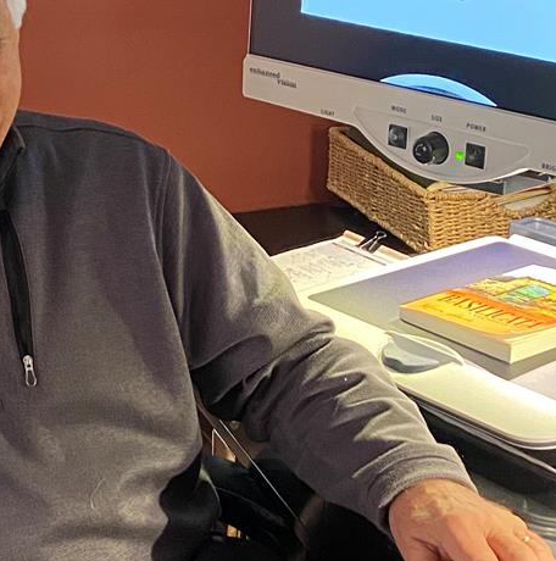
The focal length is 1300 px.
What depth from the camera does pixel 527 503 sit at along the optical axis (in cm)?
129

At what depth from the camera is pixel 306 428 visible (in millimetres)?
1414

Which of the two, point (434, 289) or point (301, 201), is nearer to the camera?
point (434, 289)

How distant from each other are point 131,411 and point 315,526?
0.77 ft

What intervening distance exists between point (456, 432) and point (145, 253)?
1.26 feet

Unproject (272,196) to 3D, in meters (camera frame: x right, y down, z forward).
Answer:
(-0.01, -0.16, 2.51)

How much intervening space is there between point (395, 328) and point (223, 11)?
39.1 inches

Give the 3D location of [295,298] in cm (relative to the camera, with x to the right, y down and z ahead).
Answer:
(2, 2, 150)

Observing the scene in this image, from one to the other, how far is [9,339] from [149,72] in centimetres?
108

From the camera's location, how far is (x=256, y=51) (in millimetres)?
1847

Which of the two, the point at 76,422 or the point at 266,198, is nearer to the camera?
the point at 76,422

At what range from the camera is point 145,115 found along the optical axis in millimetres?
2342

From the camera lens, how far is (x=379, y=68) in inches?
66.4

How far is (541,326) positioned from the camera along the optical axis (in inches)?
57.8

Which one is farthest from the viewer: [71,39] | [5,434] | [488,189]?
[71,39]

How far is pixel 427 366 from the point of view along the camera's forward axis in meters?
1.47

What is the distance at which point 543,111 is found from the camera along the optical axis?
1.52 meters

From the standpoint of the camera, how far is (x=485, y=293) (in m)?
1.58

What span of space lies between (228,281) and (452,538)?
1.31 feet

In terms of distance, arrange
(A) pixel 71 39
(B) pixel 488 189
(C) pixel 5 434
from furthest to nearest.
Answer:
(A) pixel 71 39
(B) pixel 488 189
(C) pixel 5 434

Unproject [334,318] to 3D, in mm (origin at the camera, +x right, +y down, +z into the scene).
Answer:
(68, 46, 1574)

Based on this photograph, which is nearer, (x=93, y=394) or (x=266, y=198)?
(x=93, y=394)

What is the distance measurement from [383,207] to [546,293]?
1.95 feet
